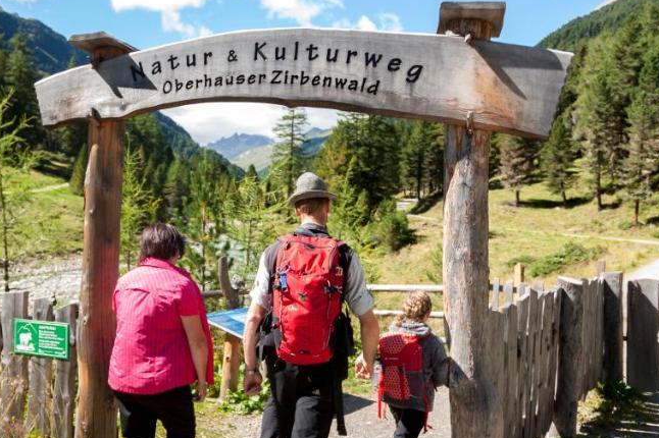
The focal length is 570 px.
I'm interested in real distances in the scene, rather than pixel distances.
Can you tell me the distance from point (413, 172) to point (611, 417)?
206ft

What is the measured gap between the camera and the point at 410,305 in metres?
4.68

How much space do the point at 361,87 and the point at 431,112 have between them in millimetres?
478

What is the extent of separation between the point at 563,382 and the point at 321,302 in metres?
3.96

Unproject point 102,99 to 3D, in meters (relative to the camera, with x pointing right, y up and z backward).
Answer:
(-1.82, 0.96, -4.43)

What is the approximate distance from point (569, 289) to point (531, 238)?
32.7 m

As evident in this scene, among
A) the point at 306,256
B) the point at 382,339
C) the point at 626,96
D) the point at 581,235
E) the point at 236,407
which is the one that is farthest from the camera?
the point at 626,96

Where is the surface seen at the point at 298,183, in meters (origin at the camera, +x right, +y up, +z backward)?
(-0.23, 0.24, -3.94)

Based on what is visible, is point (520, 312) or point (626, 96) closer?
point (520, 312)

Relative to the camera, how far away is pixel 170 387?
3.72 metres

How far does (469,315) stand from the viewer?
377cm

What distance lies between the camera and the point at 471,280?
3.75 metres

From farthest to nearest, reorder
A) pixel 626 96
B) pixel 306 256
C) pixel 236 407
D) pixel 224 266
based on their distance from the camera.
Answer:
1. pixel 626 96
2. pixel 224 266
3. pixel 236 407
4. pixel 306 256

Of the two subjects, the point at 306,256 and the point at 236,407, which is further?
the point at 236,407

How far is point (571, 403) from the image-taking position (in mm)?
6307

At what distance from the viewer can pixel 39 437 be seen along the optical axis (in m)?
4.58

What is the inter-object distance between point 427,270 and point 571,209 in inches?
1183

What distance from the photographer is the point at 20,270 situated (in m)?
38.2

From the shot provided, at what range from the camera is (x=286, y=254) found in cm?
363

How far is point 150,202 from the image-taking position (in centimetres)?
1846

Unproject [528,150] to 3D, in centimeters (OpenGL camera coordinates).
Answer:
(1906, 668, -5885)

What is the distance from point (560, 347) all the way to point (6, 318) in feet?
17.9

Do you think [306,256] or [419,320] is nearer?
[306,256]
